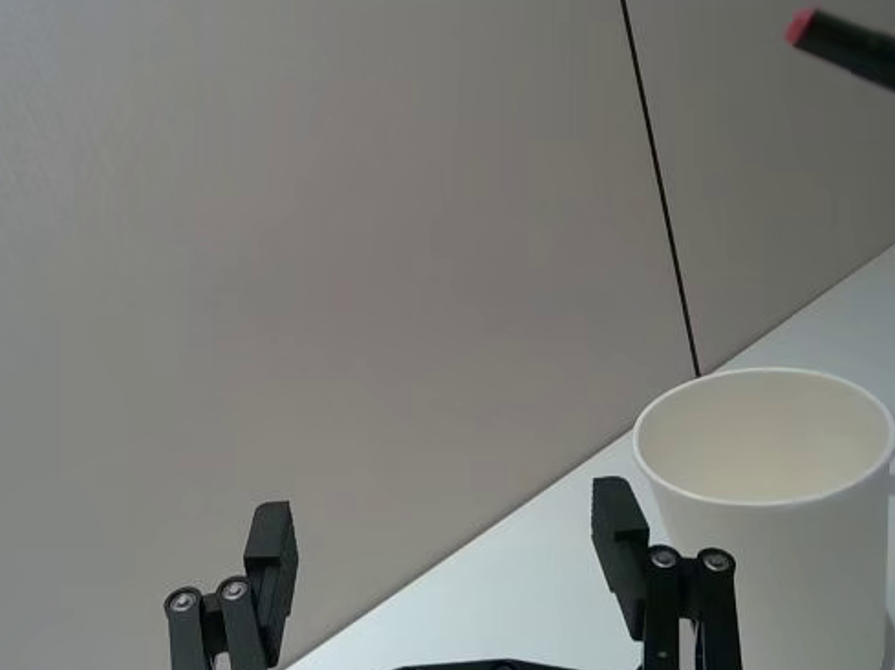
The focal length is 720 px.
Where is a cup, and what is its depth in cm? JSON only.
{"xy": [764, 460], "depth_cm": 29.2}
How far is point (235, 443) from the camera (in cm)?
34.7
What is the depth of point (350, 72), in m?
0.359
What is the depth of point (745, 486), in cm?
29.4
